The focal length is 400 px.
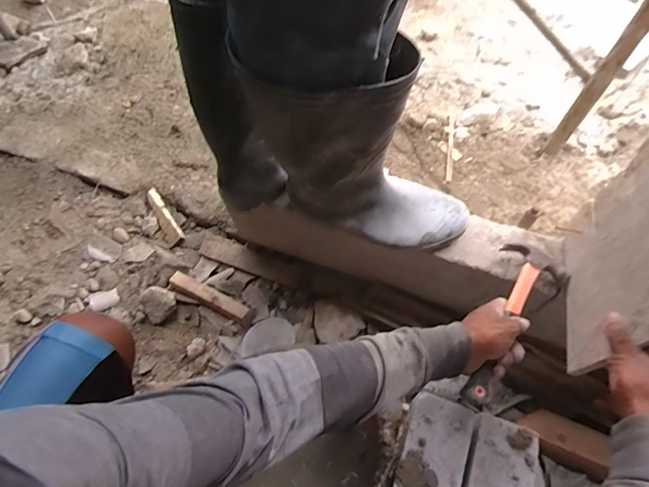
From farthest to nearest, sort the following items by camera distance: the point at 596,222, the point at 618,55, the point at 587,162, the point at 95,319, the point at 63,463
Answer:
the point at 587,162 > the point at 618,55 > the point at 596,222 > the point at 95,319 > the point at 63,463

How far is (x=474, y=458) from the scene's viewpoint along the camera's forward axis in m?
0.51

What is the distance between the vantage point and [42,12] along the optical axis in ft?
5.07

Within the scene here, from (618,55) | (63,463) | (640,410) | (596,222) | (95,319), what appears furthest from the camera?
(618,55)

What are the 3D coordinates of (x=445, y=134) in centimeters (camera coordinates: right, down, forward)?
(33.1, -29.7, 109.8)

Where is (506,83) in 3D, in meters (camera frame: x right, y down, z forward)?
(0.546, -0.480, 1.204)

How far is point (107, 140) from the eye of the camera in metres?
1.07

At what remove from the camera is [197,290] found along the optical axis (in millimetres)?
855

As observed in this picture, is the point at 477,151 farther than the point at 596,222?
Yes

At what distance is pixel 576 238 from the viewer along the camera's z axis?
600mm

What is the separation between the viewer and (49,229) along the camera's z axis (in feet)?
3.14

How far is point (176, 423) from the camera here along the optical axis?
0.30 m

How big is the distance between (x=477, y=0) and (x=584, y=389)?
4.431ft

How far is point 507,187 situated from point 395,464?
75.8 centimetres

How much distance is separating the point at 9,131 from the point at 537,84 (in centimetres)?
151.7

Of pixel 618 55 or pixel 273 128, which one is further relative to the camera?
pixel 618 55

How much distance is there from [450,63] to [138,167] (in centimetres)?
96.5

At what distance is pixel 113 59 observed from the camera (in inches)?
51.80

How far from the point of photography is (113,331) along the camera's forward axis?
445 millimetres

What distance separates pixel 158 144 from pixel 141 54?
431 mm

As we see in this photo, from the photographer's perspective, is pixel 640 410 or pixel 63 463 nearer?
pixel 63 463

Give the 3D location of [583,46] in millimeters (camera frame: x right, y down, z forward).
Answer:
(810, -618, 1259)

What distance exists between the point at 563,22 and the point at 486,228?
112.4cm
